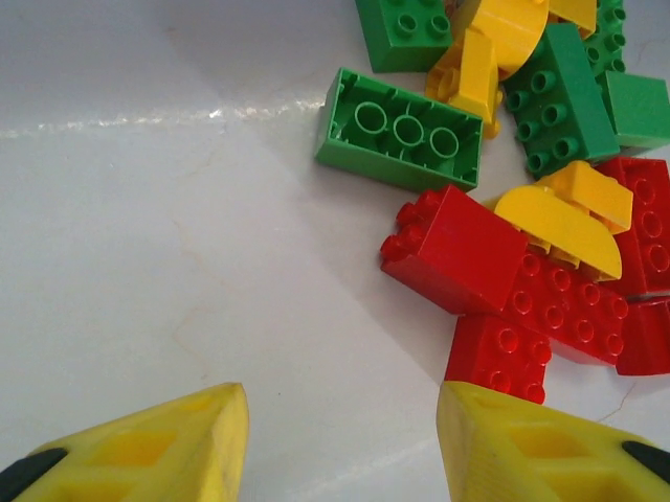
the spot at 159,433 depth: 71 mm
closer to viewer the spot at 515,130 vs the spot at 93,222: The spot at 93,222
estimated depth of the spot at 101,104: 148 mm
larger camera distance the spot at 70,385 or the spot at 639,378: The spot at 639,378
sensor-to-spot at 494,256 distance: 149 mm
